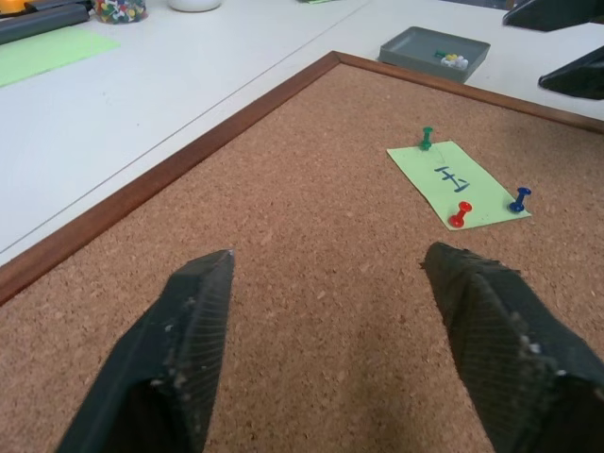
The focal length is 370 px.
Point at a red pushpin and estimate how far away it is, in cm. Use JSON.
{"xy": [459, 215], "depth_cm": 18.9}
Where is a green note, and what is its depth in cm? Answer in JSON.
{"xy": [455, 186], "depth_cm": 21.4}
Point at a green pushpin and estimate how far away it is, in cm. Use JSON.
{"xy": [426, 141], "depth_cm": 23.8}
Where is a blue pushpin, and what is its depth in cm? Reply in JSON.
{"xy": [520, 199], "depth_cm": 19.6}
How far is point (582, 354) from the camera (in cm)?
6.1
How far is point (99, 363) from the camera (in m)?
0.137
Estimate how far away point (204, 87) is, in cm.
32.2
